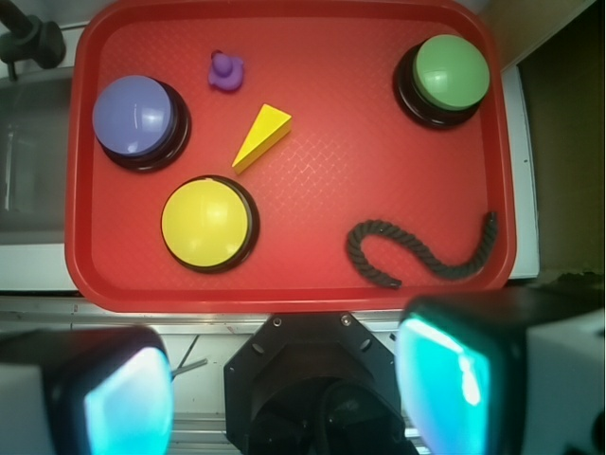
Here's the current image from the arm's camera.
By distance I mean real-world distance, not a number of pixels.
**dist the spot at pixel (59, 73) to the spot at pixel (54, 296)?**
Approximately 22.2 cm.

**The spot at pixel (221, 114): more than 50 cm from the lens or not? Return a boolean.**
false

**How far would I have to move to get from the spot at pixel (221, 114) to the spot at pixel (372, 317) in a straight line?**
Approximately 23.5 cm.

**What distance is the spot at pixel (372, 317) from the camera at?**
Looks like 28.2 cm.

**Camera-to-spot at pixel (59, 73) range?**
Estimated at 29.3 cm.

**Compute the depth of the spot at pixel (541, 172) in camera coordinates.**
The spot at pixel (541, 172) sits about 29.0 cm away.

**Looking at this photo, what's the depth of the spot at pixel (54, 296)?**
28.2 cm, roughly.

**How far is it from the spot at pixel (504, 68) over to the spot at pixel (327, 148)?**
About 19.1 cm apart.

